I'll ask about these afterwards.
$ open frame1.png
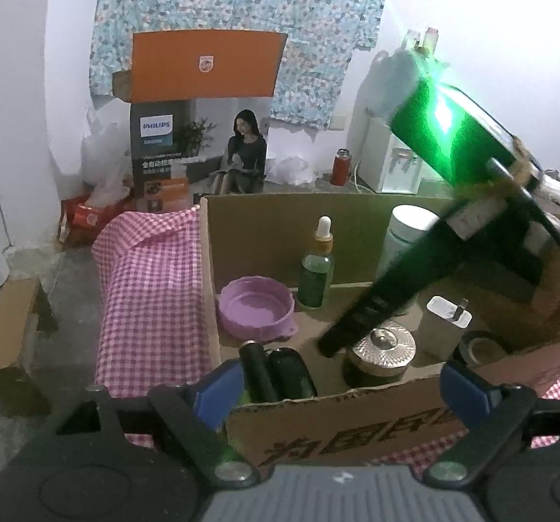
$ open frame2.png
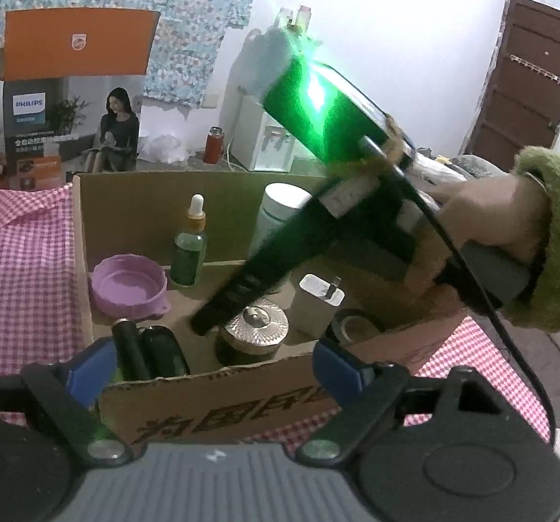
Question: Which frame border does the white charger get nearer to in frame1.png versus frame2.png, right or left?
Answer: Right

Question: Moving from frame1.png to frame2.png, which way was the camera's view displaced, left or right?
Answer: Right

